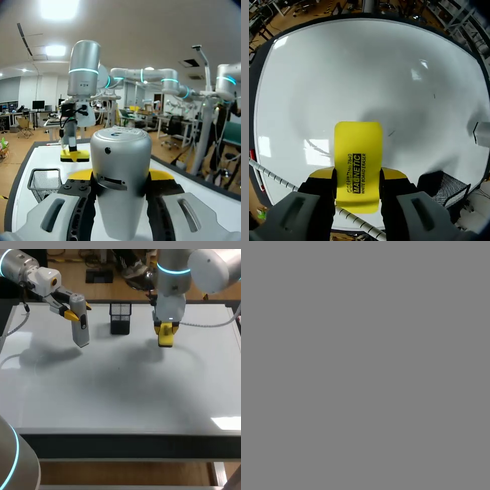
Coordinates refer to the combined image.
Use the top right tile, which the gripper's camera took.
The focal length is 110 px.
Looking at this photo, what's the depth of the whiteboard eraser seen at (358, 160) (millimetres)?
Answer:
approx. 90 millimetres
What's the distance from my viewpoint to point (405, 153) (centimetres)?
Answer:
approx. 18 centimetres
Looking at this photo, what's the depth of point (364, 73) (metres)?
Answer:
approx. 0.19 metres
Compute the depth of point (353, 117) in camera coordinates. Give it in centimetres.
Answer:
approx. 18 centimetres
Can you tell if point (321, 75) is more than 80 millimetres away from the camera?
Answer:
yes
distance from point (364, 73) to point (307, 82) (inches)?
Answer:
approx. 5 inches
